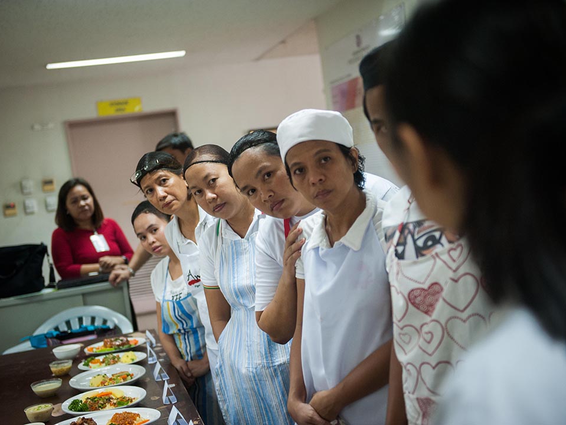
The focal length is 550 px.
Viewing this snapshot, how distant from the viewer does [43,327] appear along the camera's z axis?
336 centimetres

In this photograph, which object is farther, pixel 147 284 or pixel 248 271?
pixel 147 284

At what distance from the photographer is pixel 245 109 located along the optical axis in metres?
6.22

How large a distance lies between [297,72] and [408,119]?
5.97m

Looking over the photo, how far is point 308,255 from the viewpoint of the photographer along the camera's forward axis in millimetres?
1342

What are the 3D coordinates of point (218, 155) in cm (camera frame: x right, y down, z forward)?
(-23, -20, 193)

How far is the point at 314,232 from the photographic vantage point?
4.35ft

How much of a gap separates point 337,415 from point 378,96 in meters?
0.77

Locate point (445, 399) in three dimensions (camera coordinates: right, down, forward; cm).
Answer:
(15, 17, 51)

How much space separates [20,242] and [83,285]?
8.73 ft

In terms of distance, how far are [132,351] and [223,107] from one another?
13.6 feet

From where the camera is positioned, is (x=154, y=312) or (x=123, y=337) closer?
(x=123, y=337)

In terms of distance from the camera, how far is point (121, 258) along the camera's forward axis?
143 inches

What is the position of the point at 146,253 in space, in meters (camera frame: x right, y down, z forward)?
(-0.83, 0.25, 3.34)

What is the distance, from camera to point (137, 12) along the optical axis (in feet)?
13.4

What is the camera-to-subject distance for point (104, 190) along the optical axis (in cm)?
287

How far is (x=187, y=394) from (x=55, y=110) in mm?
4685

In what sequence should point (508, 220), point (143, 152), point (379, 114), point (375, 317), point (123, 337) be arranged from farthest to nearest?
point (123, 337) > point (143, 152) > point (375, 317) > point (379, 114) > point (508, 220)

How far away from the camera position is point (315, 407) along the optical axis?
1332 mm

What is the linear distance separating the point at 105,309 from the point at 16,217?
3022mm

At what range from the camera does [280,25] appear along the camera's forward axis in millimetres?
4949

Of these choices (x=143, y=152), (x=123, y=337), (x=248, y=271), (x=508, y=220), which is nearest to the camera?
(x=508, y=220)

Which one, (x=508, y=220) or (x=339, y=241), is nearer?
(x=508, y=220)
